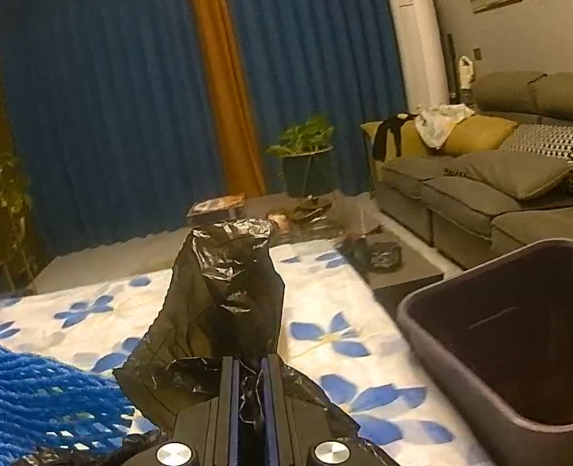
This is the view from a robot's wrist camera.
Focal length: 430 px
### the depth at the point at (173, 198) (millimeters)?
Around 3381 millimeters.

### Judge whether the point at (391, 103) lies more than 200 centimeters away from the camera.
yep

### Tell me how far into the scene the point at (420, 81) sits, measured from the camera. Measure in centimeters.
The camera is 315.8 centimeters from the point at (420, 81).

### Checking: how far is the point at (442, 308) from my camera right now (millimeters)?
Its depth is about 407 millimeters.

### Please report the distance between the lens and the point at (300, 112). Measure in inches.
Approximately 133.0 inches.

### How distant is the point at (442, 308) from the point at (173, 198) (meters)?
roughly 3.181 meters

